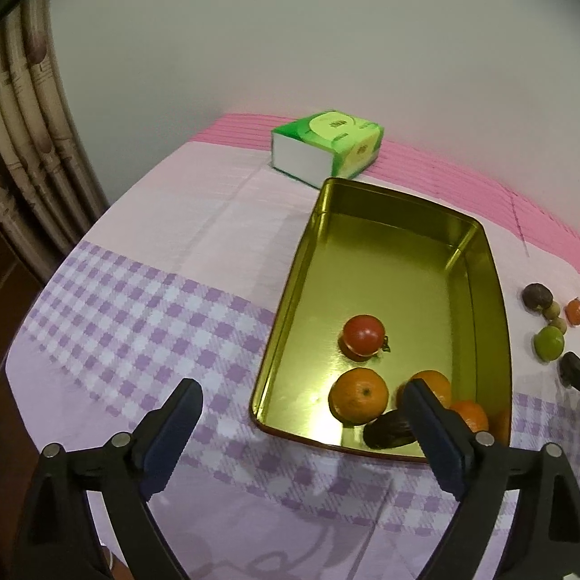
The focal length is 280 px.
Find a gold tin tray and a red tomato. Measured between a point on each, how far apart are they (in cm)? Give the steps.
Gold tin tray: pixel (400, 258), depth ≈ 26.6 cm
Red tomato: pixel (363, 333), depth ≈ 19.5 cm
Gap across the image ≈ 8.8 cm
Depth gap = 26.6 − 19.5 = 7.1 cm
Straight-line distance = √(gap across the image² + depth gap²) = √(8.8² + 7.1²) = 11.3 cm
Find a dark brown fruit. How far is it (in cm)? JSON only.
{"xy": [390, 431], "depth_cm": 15.7}
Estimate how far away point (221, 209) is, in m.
0.292
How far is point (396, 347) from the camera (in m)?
0.218
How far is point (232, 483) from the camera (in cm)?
15.9
